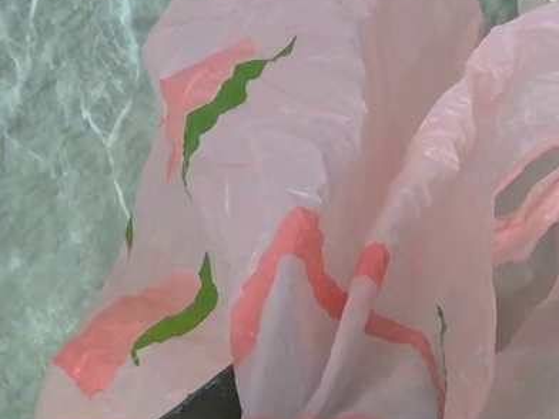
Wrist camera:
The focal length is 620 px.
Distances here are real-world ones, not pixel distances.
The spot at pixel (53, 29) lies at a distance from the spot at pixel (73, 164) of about 84 mm.
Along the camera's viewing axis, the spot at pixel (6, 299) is 343 mm out.
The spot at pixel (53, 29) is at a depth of 375 mm.
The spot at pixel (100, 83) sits 364 mm from the camera.
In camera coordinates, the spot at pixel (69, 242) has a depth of 346 mm.
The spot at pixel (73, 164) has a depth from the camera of 356 mm.
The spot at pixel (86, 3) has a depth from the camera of 376 mm.
